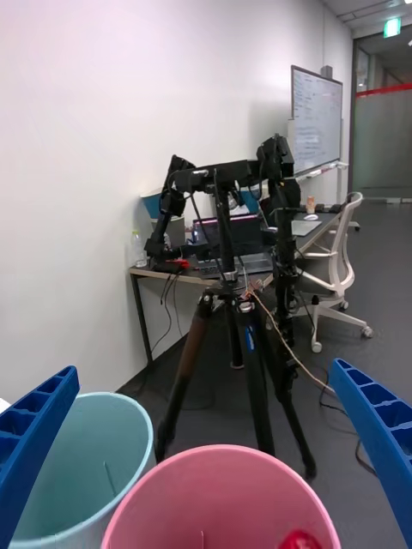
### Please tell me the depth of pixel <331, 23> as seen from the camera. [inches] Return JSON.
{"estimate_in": 168.0}

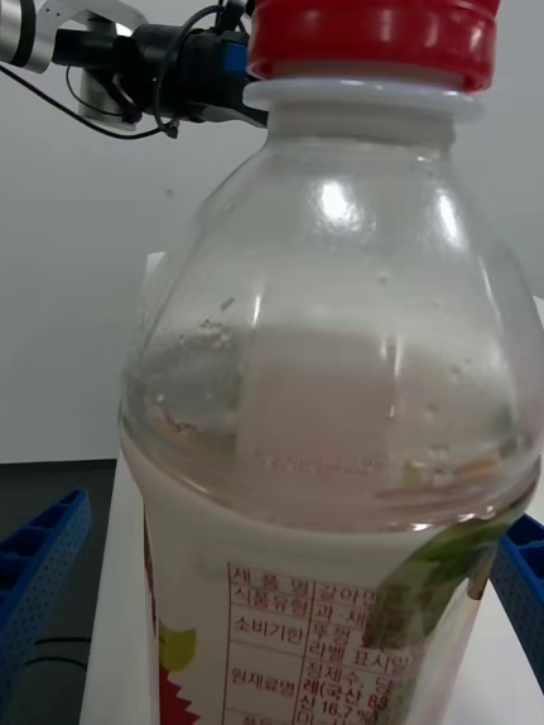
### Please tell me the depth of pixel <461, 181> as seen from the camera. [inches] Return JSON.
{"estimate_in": 55.5}

